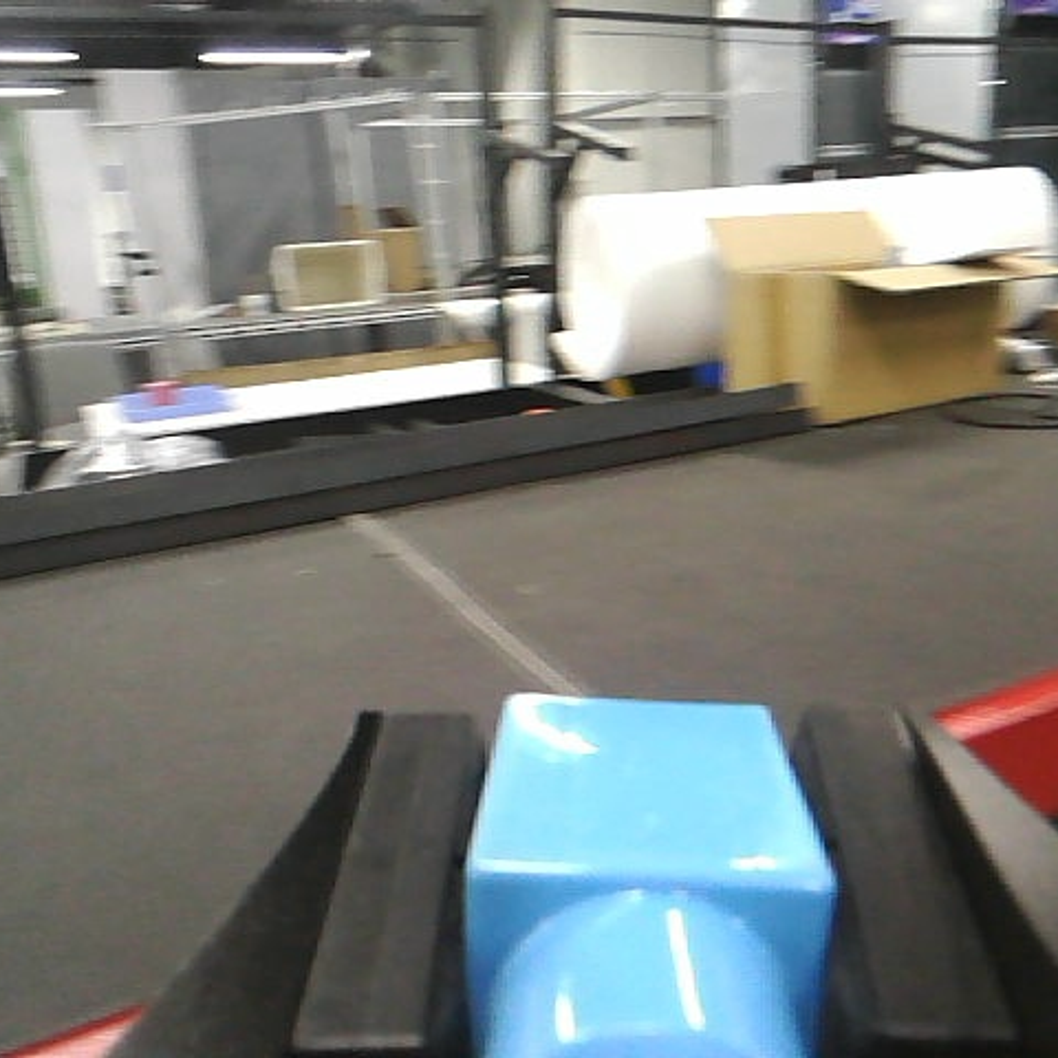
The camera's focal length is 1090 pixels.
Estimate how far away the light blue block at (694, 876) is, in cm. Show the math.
Real size ~ 2.9 cm
Edge pixels: (466, 876), (836, 876)
Apparent size = 836 - 466 = 370 px
Distance = focal length * real size / apparent size = 1090 * 2.9 / 370 = 8.5 cm
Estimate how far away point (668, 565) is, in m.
1.155
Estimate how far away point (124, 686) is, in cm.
94.3
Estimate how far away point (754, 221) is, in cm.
184.9
